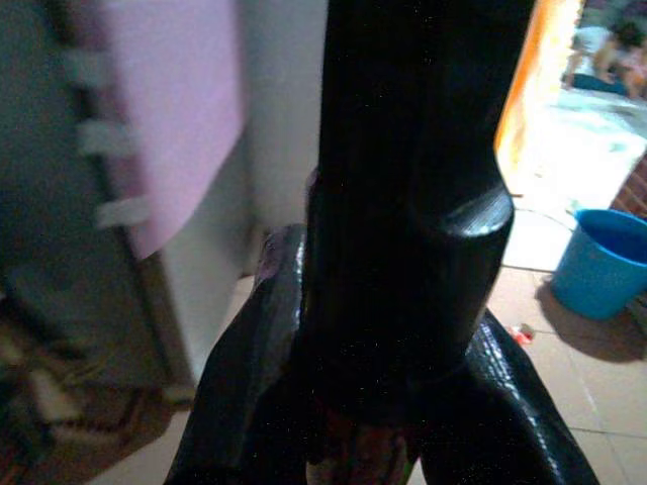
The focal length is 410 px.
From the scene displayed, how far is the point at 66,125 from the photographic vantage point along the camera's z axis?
46.5cm

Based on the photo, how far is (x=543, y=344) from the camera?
113.7 centimetres

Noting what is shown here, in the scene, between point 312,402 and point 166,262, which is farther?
point 166,262

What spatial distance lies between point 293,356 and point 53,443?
1.000 m

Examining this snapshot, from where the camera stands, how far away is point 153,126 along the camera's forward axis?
1.656 feet

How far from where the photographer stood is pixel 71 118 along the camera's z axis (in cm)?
45.9

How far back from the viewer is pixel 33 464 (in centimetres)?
78.5

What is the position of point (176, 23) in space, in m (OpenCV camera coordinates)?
(-0.197, -0.281, 0.537)

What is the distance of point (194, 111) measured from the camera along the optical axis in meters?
0.629

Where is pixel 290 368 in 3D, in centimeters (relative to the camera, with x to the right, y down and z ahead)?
(-0.6, 1.9, 6.0)

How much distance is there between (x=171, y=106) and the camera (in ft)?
1.797

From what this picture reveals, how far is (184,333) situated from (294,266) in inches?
28.47

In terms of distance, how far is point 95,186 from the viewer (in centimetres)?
51.4

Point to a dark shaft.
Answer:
(404, 202)

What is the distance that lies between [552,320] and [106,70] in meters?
1.244

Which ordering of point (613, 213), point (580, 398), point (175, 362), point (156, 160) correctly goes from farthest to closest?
point (613, 213), point (580, 398), point (175, 362), point (156, 160)

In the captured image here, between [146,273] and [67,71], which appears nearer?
[67,71]

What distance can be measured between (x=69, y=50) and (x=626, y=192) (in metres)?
1.532
